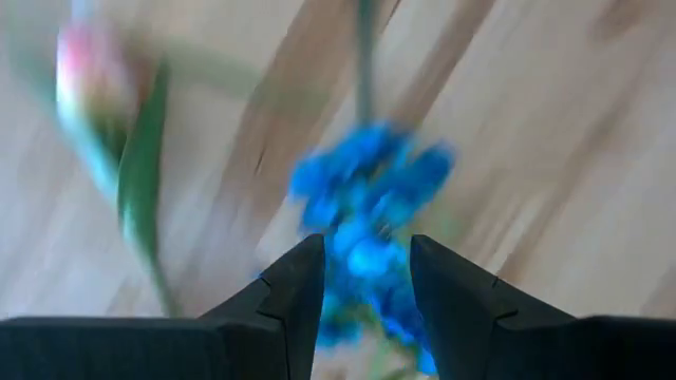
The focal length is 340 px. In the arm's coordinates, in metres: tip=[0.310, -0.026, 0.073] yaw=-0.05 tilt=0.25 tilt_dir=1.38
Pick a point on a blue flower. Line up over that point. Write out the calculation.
Blue flower: pixel (370, 195)
Where the gripper would land: (356, 217)
Offset right in the image ≈ 0.007 m
Offset up in the image ≈ 0.011 m
Image right, in the arm's axes = (cos(yaw), sin(yaw)) = (cos(-0.05), sin(-0.05)) = (0.999, -0.050)
Image up, in the arm's axes = (-sin(yaw), cos(yaw)) = (0.050, 0.999)
Move = offset right × image right + offset up × image up = 0.007 × (0.999, -0.050) + 0.011 × (0.050, 0.999) = (0.008, 0.011) m
New position = tip + move = (0.310, -0.026) + (0.008, 0.011) = (0.318, -0.015) m
Length of the move = √(0.008² + 0.011²) = 0.014 m
Lined up before moving (within 0.02 m)? 0.014 < 0.02, so yes
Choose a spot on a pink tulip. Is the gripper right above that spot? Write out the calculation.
Pink tulip: pixel (90, 74)
Where the gripper would land: (356, 217)
Offset right in the image ≈ -0.139 m
Offset up in the image ≈ 0.075 m
Image right, in the arm's axes = (cos(yaw), sin(yaw)) = (cos(-0.05), sin(-0.05)) = (0.999, -0.050)
Image up, in the arm's axes = (-sin(yaw), cos(yaw)) = (0.050, 0.999)
Move = offset right × image right + offset up × image up = -0.139 × (0.999, -0.050) + 0.075 × (0.050, 0.999) = (-0.135, 0.082) m
New position = tip + move = (0.310, -0.026) + (-0.135, 0.082) = (0.175, 0.056) m
Length of the move = √((-0.135)² + 0.082²) = 0.158 m
Lined up (within 0.02 m)? 0.158 ≥ 0.02, so no
